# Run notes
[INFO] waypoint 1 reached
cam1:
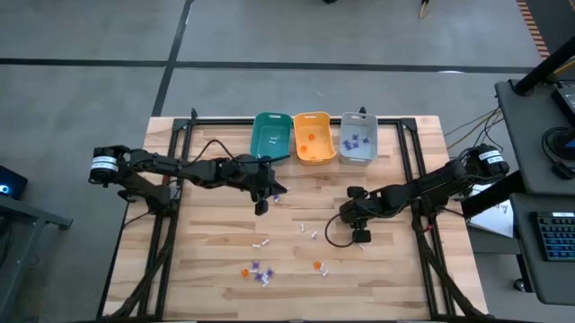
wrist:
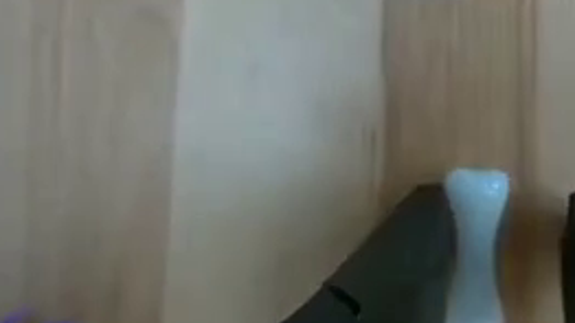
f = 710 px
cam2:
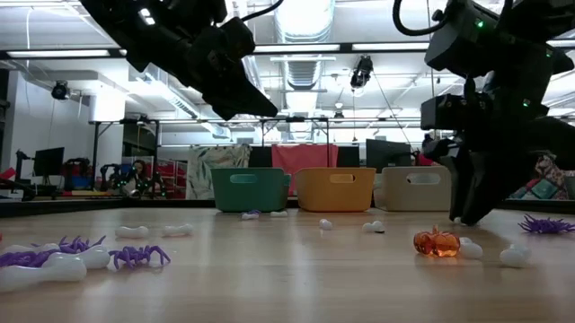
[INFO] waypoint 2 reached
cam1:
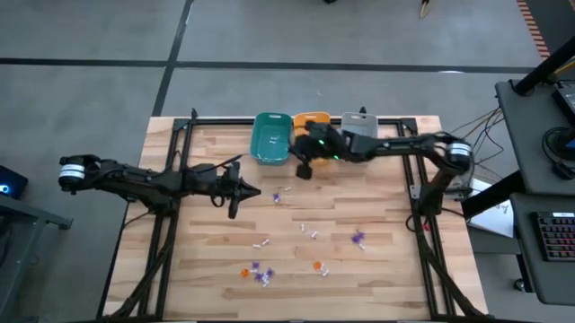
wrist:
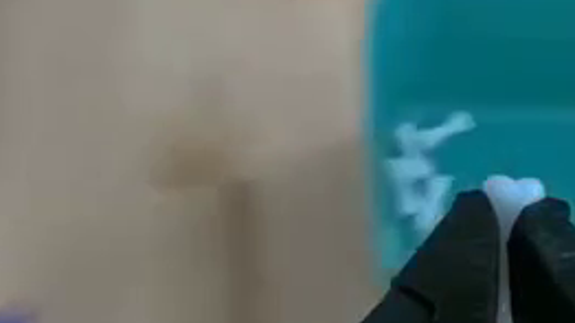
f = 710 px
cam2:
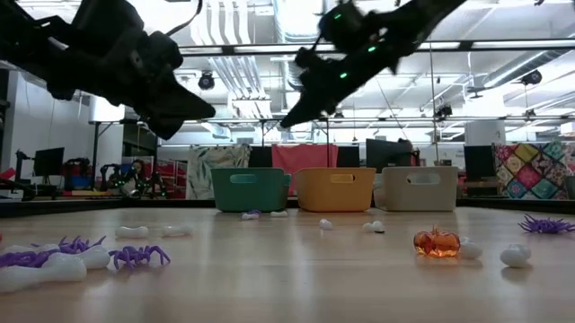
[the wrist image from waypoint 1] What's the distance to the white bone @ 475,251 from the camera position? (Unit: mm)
The white bone @ 475,251 sits about 106 millimeters away.

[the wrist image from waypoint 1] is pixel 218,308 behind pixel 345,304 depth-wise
Yes

